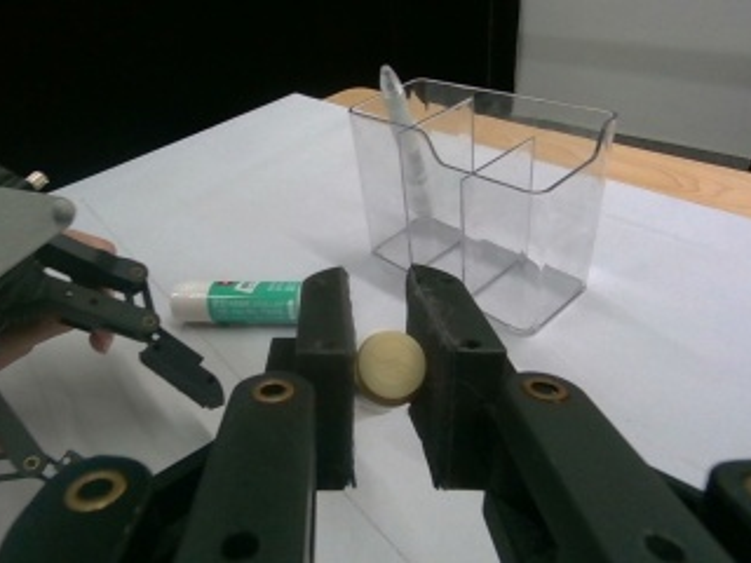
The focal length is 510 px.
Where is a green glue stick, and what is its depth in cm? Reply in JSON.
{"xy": [207, 301], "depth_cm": 30.2}
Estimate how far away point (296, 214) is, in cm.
41.1
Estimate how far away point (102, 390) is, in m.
0.287
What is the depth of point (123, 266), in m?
0.222
